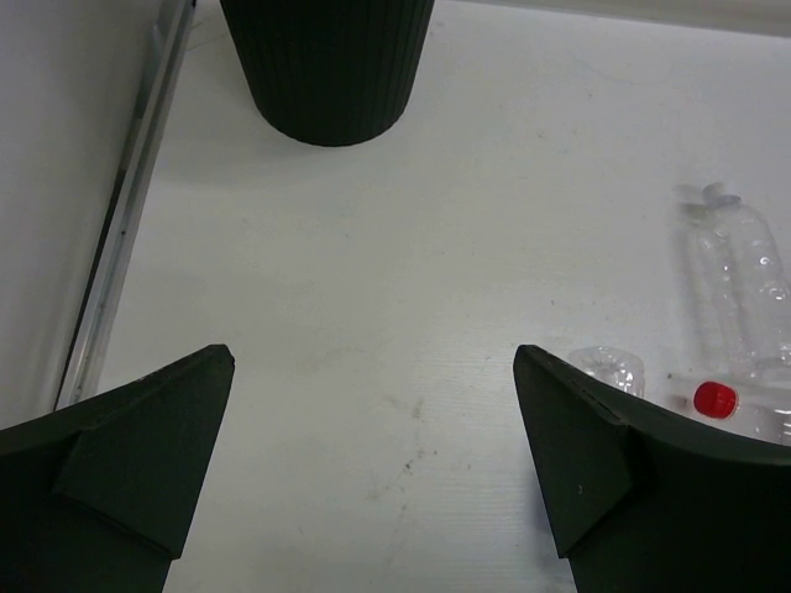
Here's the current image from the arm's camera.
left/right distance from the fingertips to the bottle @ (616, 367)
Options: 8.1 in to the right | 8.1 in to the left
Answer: 8.1 in to the right
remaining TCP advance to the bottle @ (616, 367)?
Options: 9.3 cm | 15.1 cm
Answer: 15.1 cm
